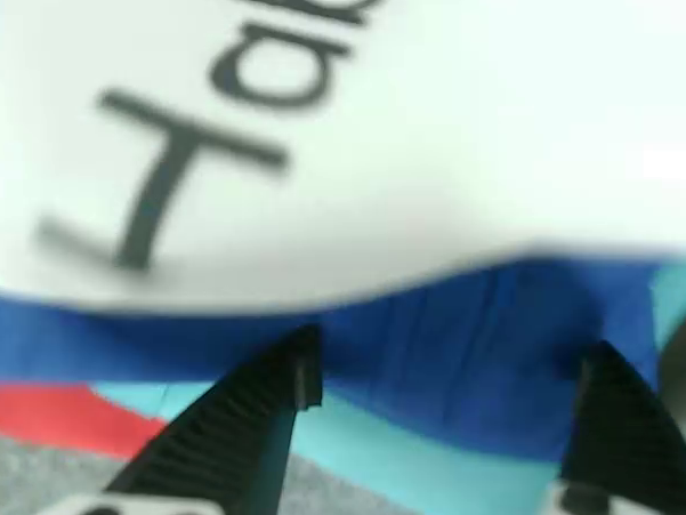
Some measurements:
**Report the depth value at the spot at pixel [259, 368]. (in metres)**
0.113 m

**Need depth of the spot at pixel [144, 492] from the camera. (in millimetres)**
79 mm

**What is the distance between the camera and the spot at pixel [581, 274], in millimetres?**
126 mm

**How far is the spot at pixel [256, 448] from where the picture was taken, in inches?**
3.6 in

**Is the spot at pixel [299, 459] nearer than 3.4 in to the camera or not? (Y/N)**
N

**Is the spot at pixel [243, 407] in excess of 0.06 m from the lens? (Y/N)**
Y

